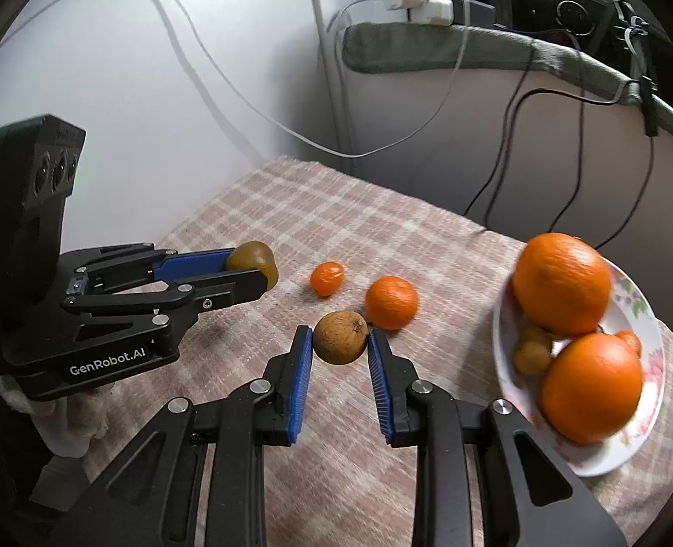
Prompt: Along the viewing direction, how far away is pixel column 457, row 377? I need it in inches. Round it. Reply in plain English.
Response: The estimated depth of pixel column 457, row 377 from the camera is 6in.

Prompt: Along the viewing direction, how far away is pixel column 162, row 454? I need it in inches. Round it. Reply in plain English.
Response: The estimated depth of pixel column 162, row 454 from the camera is 2in.

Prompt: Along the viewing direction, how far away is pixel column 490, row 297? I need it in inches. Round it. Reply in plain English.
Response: The estimated depth of pixel column 490, row 297 from the camera is 7in.

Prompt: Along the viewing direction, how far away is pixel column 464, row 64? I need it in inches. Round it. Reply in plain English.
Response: The estimated depth of pixel column 464, row 64 from the camera is 9in.

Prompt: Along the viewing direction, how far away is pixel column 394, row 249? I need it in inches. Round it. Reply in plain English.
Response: The estimated depth of pixel column 394, row 249 from the camera is 9in.

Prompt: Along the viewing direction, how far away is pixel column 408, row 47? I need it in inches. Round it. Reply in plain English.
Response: The estimated depth of pixel column 408, row 47 from the camera is 10in.

